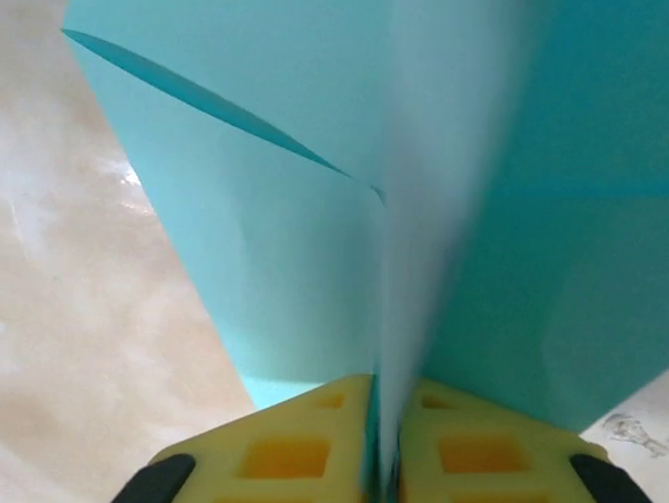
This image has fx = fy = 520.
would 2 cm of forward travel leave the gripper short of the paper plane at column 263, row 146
No
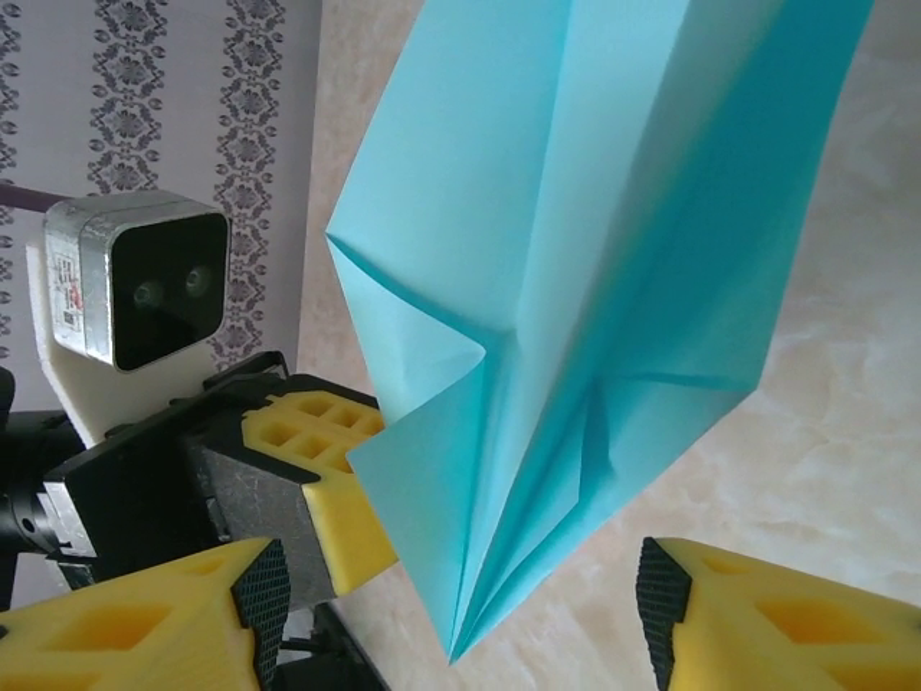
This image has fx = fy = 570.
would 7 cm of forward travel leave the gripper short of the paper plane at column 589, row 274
No
